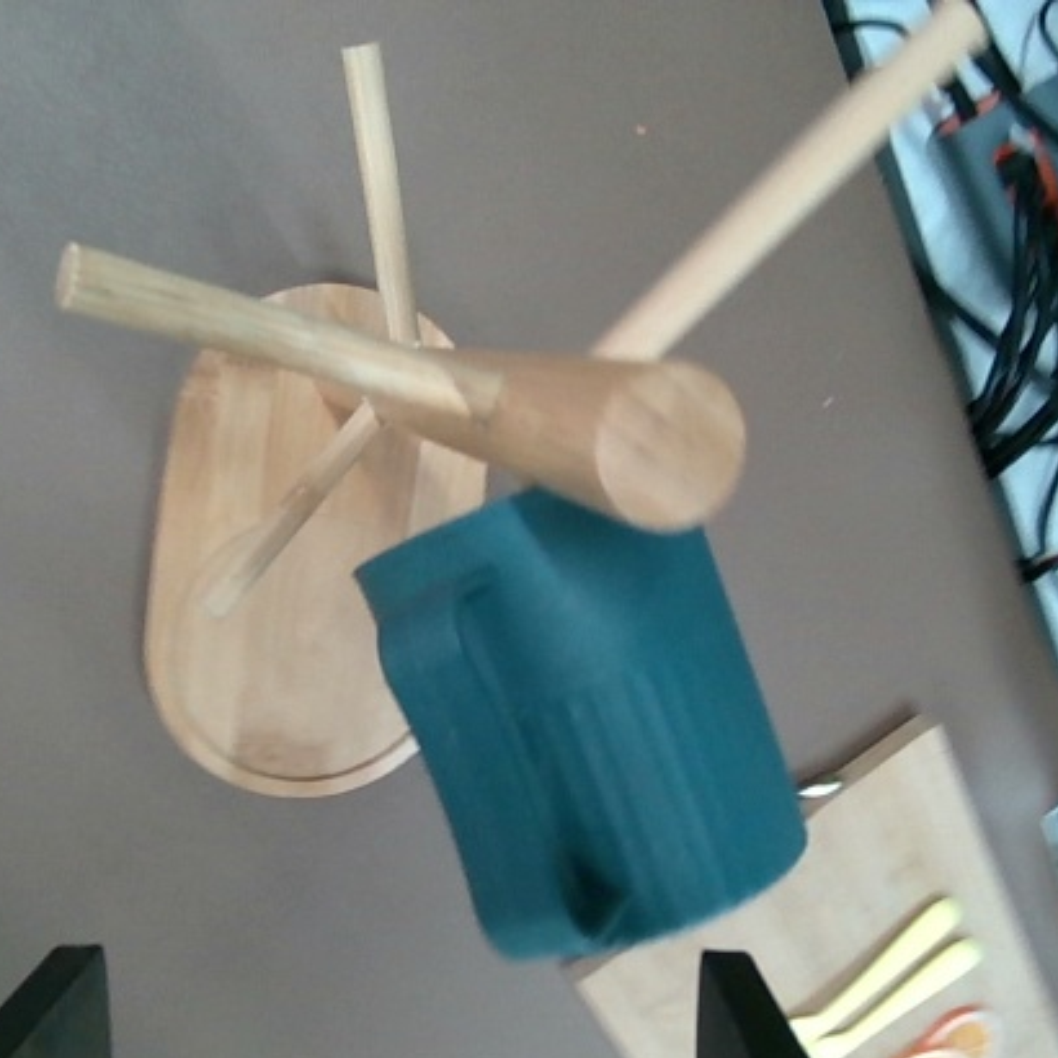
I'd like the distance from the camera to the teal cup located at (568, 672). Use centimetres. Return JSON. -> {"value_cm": 19.9}
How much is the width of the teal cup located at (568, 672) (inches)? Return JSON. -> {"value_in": 2.9}
